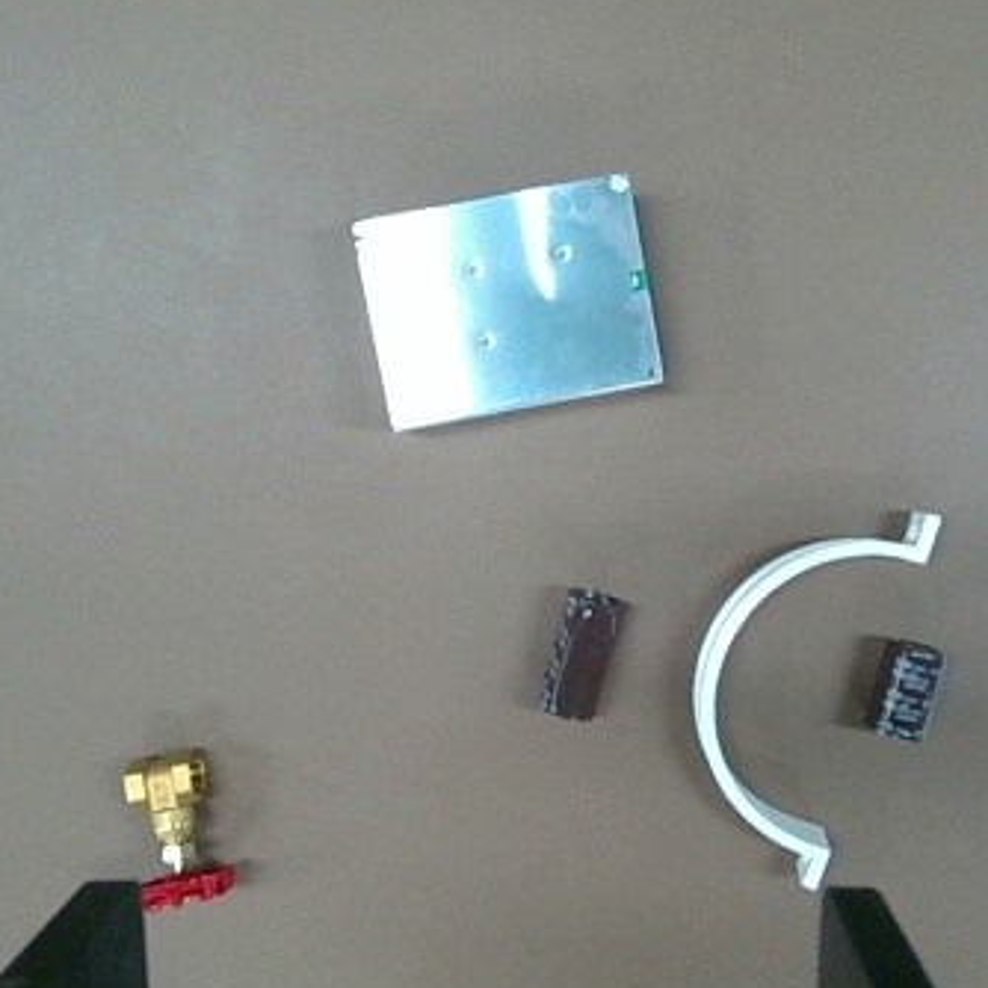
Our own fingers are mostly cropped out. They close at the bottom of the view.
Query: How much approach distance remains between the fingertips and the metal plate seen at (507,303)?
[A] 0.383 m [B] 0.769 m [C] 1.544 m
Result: A
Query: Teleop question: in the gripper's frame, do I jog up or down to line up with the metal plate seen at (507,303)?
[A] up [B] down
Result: A
